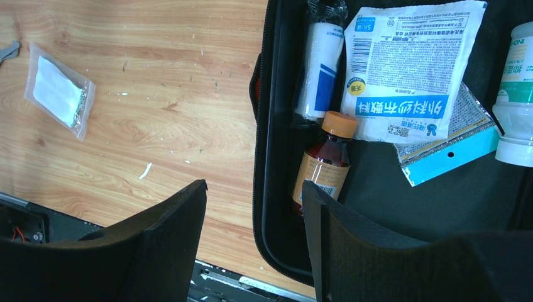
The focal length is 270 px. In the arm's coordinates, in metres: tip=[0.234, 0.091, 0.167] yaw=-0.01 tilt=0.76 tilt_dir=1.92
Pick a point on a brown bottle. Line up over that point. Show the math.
Brown bottle: at (324, 166)
Going straight down, the gripper lands at: (300, 148)
Gap right in the image ≈ 0.027 m
Gap up in the image ≈ -0.009 m
Image right, in the arm's axes = (cos(yaw), sin(yaw)) = (cos(-0.01), sin(-0.01)) = (1.000, -0.010)
Image up, in the arm's axes = (-sin(yaw), cos(yaw)) = (0.010, 1.000)
Move = gap right * image right + gap up * image up = 0.027 * (1.000, -0.010) + (-0.009) * (0.010, 1.000) = (0.027, -0.009) m
Goal = tip + move = (0.234, 0.091) + (0.027, -0.009) = (0.261, 0.082) m
Distance to move = sqrt(0.027^2 + (-0.009)^2) = 0.028 m
Lined up to begin with (within 0.02 m)? 0.028 >= 0.02, so no
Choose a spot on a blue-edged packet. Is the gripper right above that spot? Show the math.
Blue-edged packet: at (430, 158)
Going straight down, the gripper lands at: (300, 148)
Gap right in the image ≈ 0.116 m
Gap up in the image ≈ -0.003 m
Image right, in the arm's axes = (cos(yaw), sin(yaw)) = (cos(-0.01), sin(-0.01)) = (1.000, -0.010)
Image up, in the arm's axes = (-sin(yaw), cos(yaw)) = (0.010, 1.000)
Move = gap right * image right + gap up * image up = 0.116 * (1.000, -0.010) + (-0.003) * (0.010, 1.000) = (0.116, -0.004) m
Goal = tip + move = (0.234, 0.091) + (0.116, -0.004) = (0.350, 0.087) m
Distance to move = sqrt(0.116^2 + (-0.004)^2) = 0.116 m
Lined up (within 0.02 m)? 0.116 >= 0.02, so no
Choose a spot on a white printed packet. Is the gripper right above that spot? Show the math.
White printed packet: at (410, 42)
Going straight down, the gripper lands at: (300, 148)
Gap right in the image ≈ 0.087 m
Gap up in the image ≈ 0.091 m
Image right, in the arm's axes = (cos(yaw), sin(yaw)) = (cos(-0.01), sin(-0.01)) = (1.000, -0.010)
Image up, in the arm's axes = (-sin(yaw), cos(yaw)) = (0.010, 1.000)
Move = gap right * image right + gap up * image up = 0.087 * (1.000, -0.010) + 0.091 * (0.010, 1.000) = (0.088, 0.090) m
Goal = tip + move = (0.234, 0.091) + (0.088, 0.090) = (0.322, 0.181) m
Distance to move = sqrt(0.088^2 + 0.090^2) = 0.126 m
Lined up (within 0.02 m)? 0.126 >= 0.02, so no
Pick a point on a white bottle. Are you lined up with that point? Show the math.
White bottle: at (513, 107)
Going straight down, the gripper lands at: (300, 148)
Gap right in the image ≈ 0.159 m
Gap up in the image ≈ 0.043 m
Image right, in the arm's axes = (cos(yaw), sin(yaw)) = (cos(-0.01), sin(-0.01)) = (1.000, -0.010)
Image up, in the arm's axes = (-sin(yaw), cos(yaw)) = (0.010, 1.000)
Move = gap right * image right + gap up * image up = 0.159 * (1.000, -0.010) + 0.043 * (0.010, 1.000) = (0.159, 0.041) m
Goal = tip + move = (0.234, 0.091) + (0.159, 0.041) = (0.393, 0.132) m
Distance to move = sqrt(0.159^2 + 0.041^2) = 0.164 m
Lined up (within 0.02 m)? 0.164 >= 0.02, so no
